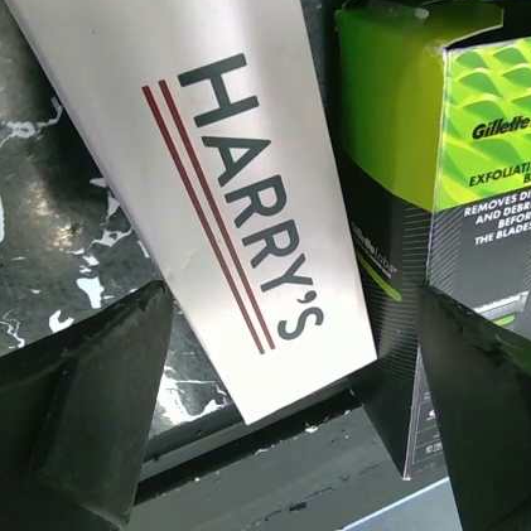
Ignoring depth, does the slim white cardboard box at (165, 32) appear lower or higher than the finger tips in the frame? The slim white cardboard box at (165, 32) is higher in the frame.
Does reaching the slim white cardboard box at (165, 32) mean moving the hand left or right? That's left.
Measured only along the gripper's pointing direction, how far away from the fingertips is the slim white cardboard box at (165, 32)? About 20 mm, forward only.
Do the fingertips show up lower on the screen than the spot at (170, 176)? Yes.
